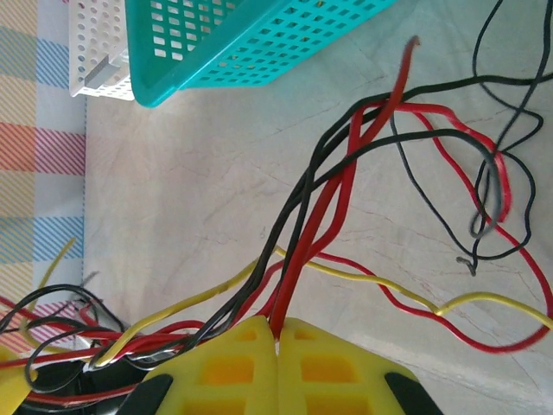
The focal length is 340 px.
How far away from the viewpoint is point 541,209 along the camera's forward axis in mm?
166

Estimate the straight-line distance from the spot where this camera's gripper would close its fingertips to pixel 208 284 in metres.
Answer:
0.286

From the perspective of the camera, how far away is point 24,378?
7.14 inches

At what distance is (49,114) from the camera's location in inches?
26.42

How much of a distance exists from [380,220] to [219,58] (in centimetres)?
14.2

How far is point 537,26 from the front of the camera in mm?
168

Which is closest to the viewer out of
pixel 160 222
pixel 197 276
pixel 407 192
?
pixel 407 192

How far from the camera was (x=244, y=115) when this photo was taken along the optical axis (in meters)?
0.326

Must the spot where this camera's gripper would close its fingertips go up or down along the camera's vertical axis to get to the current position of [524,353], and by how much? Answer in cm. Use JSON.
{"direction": "down", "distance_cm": 3.8}

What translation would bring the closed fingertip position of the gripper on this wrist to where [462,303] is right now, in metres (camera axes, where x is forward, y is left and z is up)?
(0.098, -0.106, -0.019)

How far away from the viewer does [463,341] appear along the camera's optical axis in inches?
7.49

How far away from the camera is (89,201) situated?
649 millimetres

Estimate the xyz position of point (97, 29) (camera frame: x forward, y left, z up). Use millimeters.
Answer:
(475, 248, 253)

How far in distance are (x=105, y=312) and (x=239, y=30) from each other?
0.559m

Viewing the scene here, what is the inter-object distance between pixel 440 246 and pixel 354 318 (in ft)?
0.261

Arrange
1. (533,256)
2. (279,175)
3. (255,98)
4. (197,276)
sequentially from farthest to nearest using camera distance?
(197,276)
(255,98)
(279,175)
(533,256)

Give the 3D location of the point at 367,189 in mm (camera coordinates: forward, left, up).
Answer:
(233, -65, 13)

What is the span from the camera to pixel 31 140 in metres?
0.651

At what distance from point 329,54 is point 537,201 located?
0.169 m

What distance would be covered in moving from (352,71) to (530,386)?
214 mm

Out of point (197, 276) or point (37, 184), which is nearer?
point (197, 276)

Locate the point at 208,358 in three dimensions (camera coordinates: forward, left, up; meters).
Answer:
(0.071, 0.013, -0.031)

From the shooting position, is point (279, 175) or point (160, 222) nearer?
point (279, 175)

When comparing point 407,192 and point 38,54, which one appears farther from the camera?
point 38,54

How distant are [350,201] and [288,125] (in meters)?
0.089

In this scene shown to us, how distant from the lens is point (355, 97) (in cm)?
24.1

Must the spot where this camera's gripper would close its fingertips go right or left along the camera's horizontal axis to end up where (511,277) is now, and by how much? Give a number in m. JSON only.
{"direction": "right", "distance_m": 0.123}
